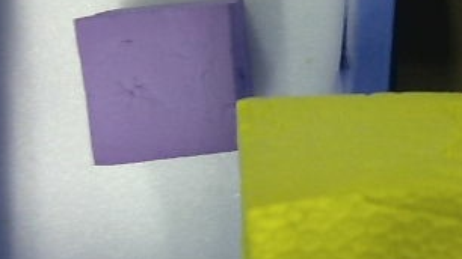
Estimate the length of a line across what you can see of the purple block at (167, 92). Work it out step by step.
Real size ≈ 6.2 cm
Endpoints: (158, 6), (175, 157)
Apparent size = √((175 - 158)² + (157 - 6)²) = 152 px
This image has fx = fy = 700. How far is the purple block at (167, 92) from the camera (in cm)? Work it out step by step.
Depth = focal length × real size / apparent size = 700 × 6.2 / 152 = 28.6 cm
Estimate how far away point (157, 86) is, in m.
0.281
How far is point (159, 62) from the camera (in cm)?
28.0
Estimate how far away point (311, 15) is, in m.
0.329
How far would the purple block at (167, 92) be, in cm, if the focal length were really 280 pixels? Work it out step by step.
Depth = focal length × real size / apparent size = 280 × 6.2 / 152 = 11.4 cm
